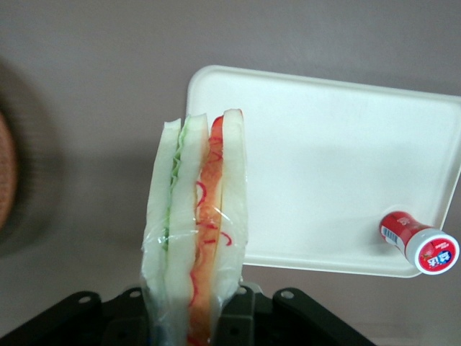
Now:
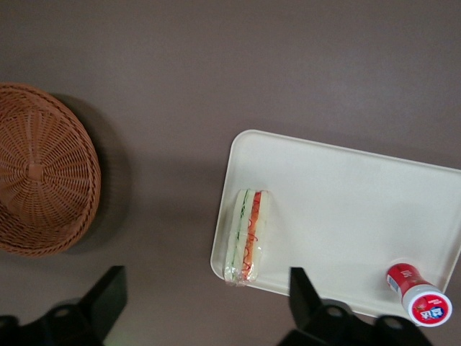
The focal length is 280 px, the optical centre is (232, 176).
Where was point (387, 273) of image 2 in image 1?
[381, 224]
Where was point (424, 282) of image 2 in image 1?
[426, 226]
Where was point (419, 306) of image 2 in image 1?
[426, 253]
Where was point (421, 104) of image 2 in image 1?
[410, 21]
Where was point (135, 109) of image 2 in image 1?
[51, 49]
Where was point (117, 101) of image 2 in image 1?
[23, 38]
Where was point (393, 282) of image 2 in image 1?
[390, 233]
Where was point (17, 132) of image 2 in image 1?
out of view
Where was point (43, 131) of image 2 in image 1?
out of view
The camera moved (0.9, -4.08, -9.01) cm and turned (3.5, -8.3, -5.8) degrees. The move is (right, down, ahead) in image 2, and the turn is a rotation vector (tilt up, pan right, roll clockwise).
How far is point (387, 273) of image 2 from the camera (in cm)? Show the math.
Same point in image 1: (381, 224)
Lens distortion: small
With the camera's turn undone = (381, 224) rotated by (-3.5, 8.3, 5.8) degrees = (433, 266)
Disparity in x = 433 − 387 = 46 px
Pixels from centre = 433 − 232 = 201 px
Depth = (focal length × move right − pixels from centre × move ahead) / disparity = (280 × 0.9 − 201 × (-9.01)) / 46 = (252 − (-1811.01)) / 46 = 2063.01 / 46 = 44.8 cm
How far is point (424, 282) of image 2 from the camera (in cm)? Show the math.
Same point in image 1: (426, 226)
Lens distortion: small
With the camera's turn undone = (426, 226) rotated by (-3.5, 8.3, 5.8) degrees = (489, 276)
Disparity in x = 489 − 424 = 65 px
Pixels from centre = 489 − 232 = 257 px
Depth = (focal length × move right − pixels from centre × move ahead) / disparity = (280 × 0.9 − 257 × (-9.01)) / 65 = (252 − (-2315.57)) / 65 = 2567.57 / 65 = 39.5 cm
